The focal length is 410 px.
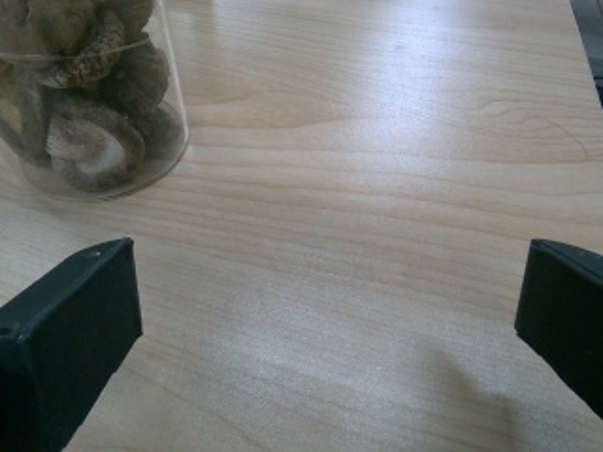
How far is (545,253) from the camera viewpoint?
0.082 metres

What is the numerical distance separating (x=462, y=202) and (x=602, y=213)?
0.162ft

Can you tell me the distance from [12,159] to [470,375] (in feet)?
0.491

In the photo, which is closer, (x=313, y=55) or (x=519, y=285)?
(x=519, y=285)

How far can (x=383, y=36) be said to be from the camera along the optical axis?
8.20 inches

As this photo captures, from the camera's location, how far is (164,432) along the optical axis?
9.7 cm

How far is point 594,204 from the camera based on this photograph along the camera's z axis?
14.8 centimetres

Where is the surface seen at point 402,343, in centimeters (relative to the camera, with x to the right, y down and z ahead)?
(2.8, 3.3, 11.4)

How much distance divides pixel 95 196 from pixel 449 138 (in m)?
0.134

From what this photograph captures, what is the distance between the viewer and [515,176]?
15.4 cm

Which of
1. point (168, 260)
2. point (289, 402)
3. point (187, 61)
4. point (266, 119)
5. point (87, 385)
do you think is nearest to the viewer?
point (87, 385)

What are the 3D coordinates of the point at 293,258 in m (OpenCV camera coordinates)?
(-0.003, 0.010, 0.128)

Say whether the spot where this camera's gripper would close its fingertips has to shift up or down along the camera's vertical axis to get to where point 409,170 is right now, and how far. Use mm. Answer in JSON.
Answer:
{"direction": "up", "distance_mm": 27}

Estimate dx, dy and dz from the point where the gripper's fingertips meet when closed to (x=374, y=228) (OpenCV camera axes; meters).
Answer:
(0.017, -0.006, 0.024)

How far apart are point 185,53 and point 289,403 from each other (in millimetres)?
162

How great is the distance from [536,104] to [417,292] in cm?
11.6

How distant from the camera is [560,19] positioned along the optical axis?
0.228 meters

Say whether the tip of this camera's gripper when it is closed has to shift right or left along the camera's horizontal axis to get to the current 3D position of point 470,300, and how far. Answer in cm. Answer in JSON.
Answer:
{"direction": "right", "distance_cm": 4.4}

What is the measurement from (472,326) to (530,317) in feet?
0.101

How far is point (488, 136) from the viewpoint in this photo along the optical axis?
167 mm

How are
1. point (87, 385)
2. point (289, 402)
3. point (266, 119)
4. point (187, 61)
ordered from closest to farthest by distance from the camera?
point (87, 385) < point (289, 402) < point (266, 119) < point (187, 61)

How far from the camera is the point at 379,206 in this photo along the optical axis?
0.142 m

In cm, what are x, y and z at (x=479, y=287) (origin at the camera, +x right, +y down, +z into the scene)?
(5.4, 1.9, 12.5)

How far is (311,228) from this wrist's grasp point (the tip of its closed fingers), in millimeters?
23

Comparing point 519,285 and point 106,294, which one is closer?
point 106,294

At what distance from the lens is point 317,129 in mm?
164

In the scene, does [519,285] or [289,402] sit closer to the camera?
[289,402]
